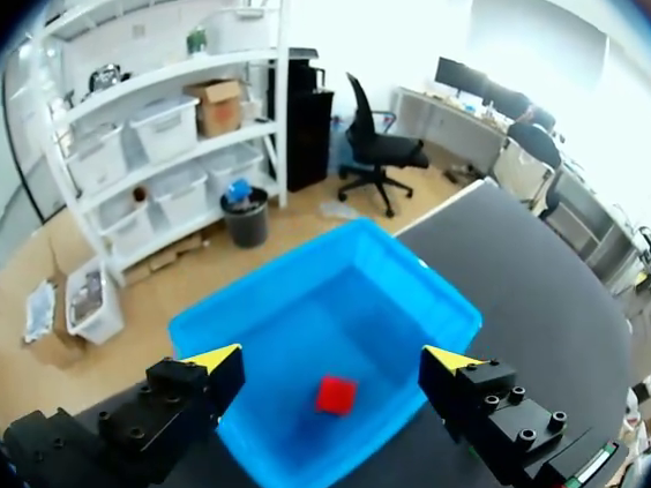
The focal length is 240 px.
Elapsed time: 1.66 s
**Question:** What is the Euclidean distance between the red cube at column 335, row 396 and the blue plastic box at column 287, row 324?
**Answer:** 95 millimetres

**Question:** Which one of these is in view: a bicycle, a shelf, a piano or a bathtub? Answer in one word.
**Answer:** Shelf

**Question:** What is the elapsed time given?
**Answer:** 1.66 seconds

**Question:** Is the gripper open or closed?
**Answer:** It is open.

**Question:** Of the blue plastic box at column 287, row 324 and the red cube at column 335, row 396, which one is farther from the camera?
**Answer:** the blue plastic box

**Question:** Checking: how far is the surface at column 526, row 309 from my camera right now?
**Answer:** 276 millimetres

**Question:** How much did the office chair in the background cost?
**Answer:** The photo can't tell us what the chair cost.

